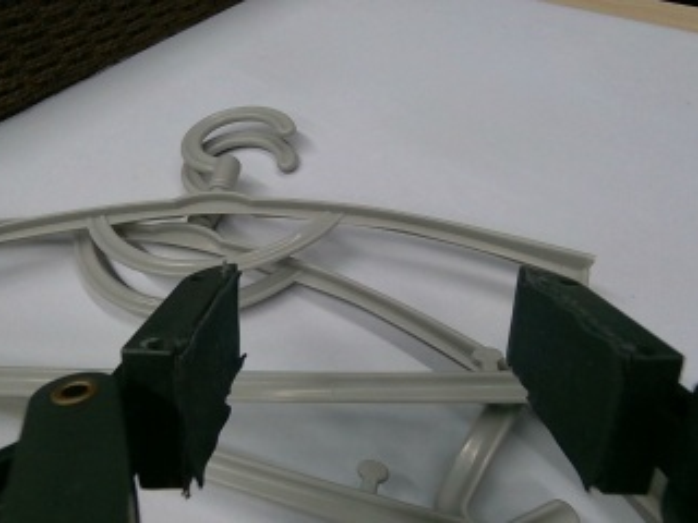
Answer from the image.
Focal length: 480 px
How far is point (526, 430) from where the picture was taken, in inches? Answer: 6.6 inches
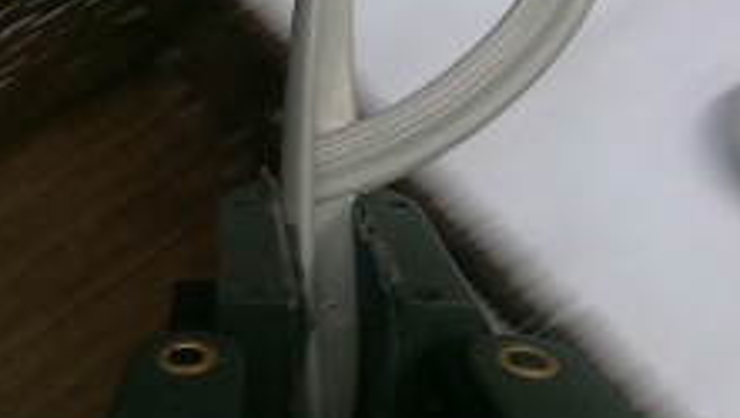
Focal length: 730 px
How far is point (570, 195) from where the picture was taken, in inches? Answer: 12.6 inches
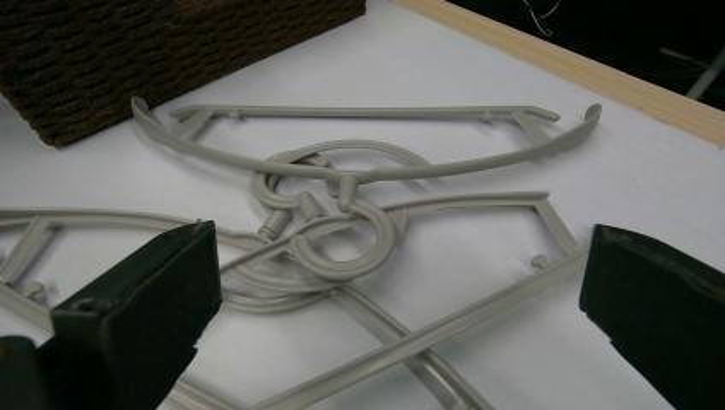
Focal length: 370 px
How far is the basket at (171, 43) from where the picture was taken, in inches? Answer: 13.4 inches
